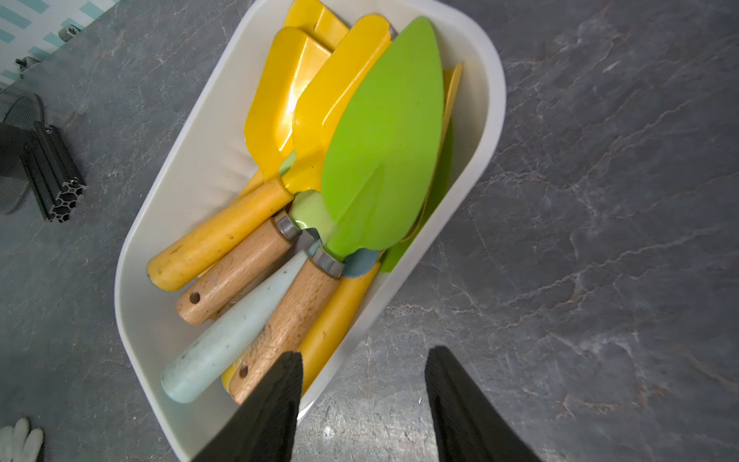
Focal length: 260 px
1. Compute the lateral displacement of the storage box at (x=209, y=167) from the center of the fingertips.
left 113 mm
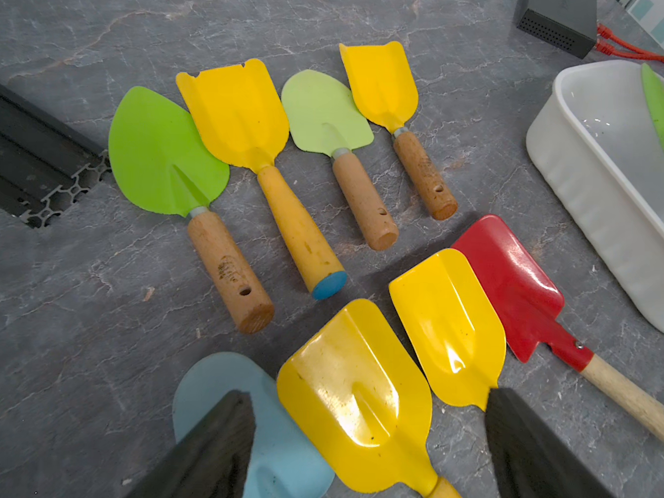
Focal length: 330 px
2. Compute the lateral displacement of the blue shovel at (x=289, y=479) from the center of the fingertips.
left 40 mm
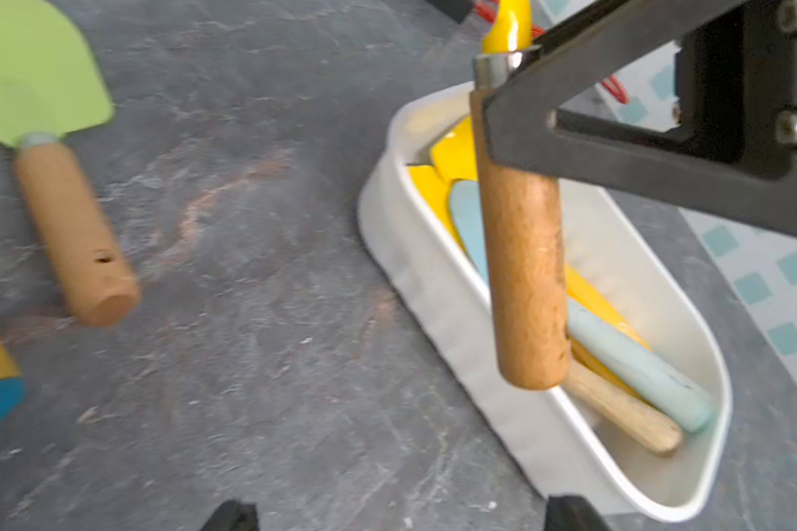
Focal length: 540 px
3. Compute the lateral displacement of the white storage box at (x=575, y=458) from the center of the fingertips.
right 87 mm
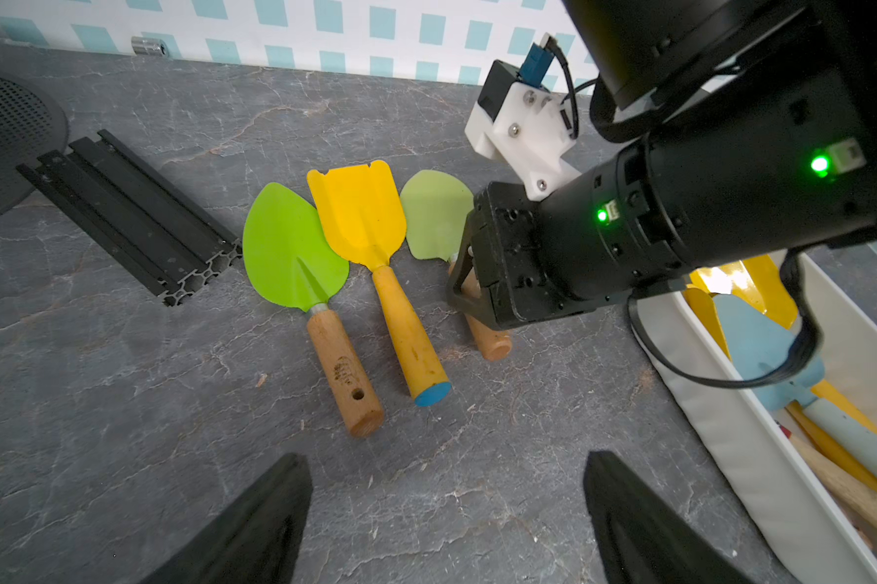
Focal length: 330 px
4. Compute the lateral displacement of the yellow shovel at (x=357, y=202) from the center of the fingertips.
left 73 mm
